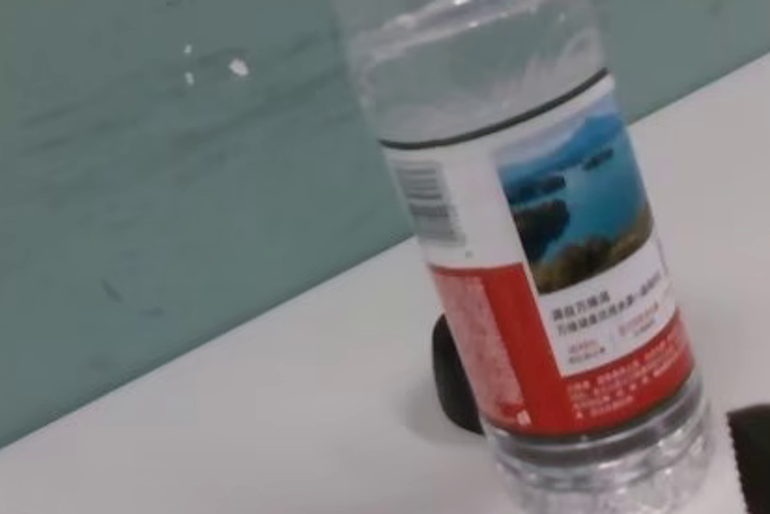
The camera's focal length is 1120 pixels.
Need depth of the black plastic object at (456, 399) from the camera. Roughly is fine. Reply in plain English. The camera is 0.40m from the black plastic object at (456, 399).
